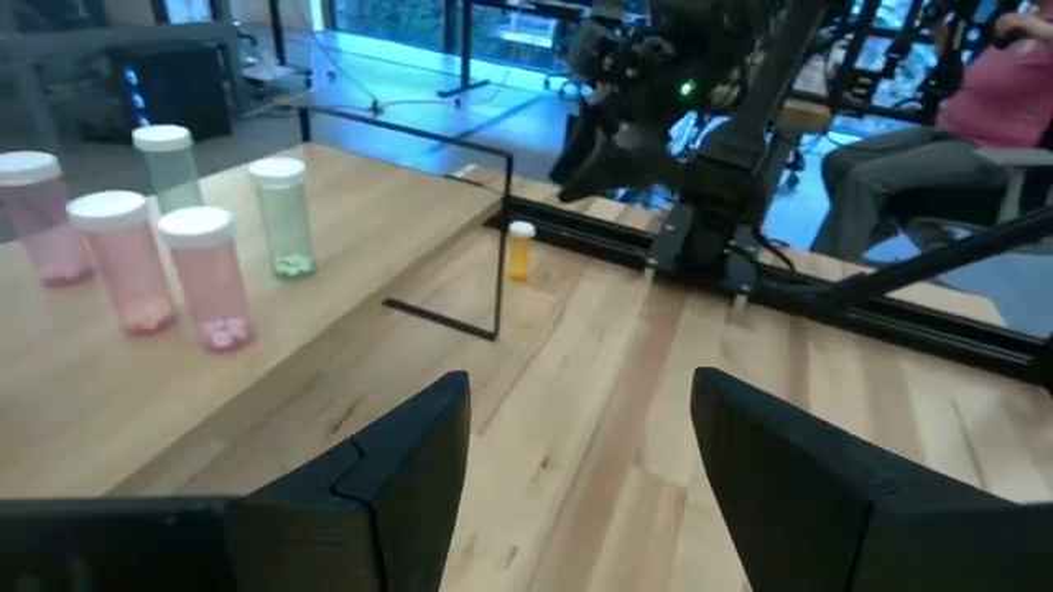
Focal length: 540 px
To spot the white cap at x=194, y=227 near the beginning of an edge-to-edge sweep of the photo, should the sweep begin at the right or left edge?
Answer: left
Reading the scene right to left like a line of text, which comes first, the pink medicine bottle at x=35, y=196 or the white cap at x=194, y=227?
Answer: the white cap
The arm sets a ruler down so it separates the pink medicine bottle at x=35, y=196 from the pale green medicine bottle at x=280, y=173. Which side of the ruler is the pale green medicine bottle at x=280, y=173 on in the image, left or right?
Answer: right
